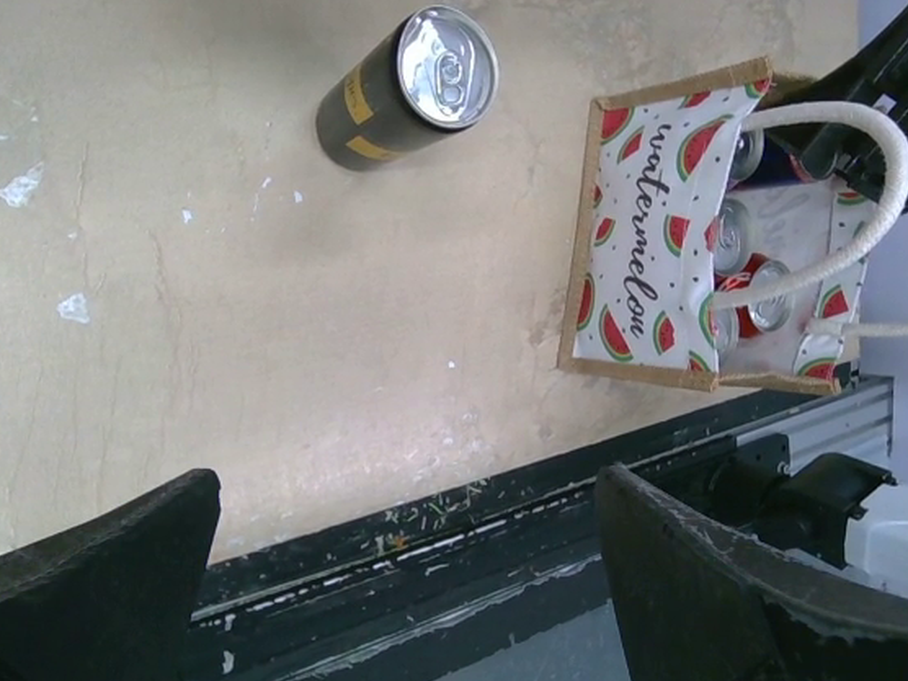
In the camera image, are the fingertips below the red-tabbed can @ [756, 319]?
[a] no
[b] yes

b

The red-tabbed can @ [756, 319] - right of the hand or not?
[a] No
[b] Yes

b

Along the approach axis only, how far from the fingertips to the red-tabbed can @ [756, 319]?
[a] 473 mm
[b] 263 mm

b

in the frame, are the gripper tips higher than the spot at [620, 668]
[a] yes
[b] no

a

